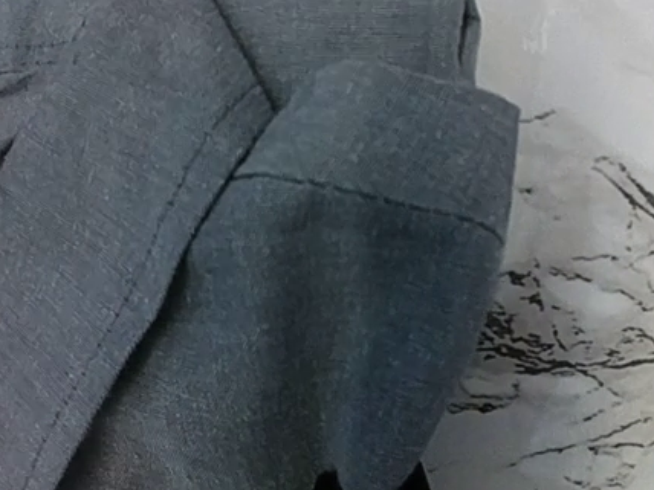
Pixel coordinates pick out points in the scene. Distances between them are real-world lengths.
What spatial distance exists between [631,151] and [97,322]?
0.349 feet

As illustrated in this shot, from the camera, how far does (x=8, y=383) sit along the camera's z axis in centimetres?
8.3

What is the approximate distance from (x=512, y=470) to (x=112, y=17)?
4.65 inches

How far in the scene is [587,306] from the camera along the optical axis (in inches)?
3.75

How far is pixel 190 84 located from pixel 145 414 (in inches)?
2.15

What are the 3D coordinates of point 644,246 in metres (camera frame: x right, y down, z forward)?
(0.064, 0.001, 0.093)

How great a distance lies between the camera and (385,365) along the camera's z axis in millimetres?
71

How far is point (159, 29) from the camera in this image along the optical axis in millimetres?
86

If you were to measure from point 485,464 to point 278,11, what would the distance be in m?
0.096

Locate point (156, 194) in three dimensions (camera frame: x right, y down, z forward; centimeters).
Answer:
(-2.7, -0.8, 8.2)

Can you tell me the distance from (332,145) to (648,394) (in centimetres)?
8.1

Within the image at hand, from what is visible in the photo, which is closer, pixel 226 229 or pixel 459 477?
pixel 226 229

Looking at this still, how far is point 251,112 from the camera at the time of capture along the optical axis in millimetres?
84

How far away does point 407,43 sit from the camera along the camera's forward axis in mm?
84

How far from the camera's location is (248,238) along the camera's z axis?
0.076m

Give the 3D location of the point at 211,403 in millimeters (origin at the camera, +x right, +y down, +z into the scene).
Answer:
(-18, 24, 77)

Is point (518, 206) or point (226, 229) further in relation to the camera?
point (518, 206)

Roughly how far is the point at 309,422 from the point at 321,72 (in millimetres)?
53

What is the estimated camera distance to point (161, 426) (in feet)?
0.254

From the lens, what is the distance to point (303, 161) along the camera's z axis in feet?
0.241
